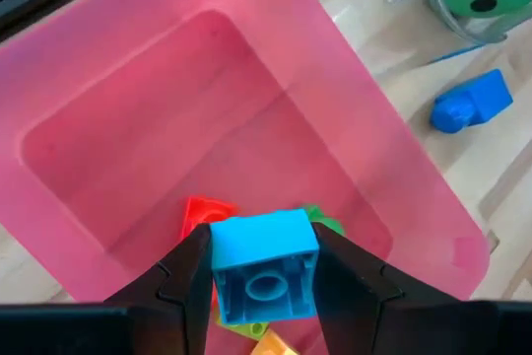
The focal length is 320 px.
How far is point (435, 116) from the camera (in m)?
0.262
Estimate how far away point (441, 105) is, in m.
0.258
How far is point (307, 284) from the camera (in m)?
0.097
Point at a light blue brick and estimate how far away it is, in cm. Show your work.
Position in the image: (263, 265)
Endpoints: (260, 214), (272, 321)
Apparent span = √((272 − 260)² + (321 − 214)²) = 108 px
Real span ≈ 3.5 cm
Distance from the camera = focal length × real span ÷ apparent span = 320 × 3.5 ÷ 108 = 10.4 cm
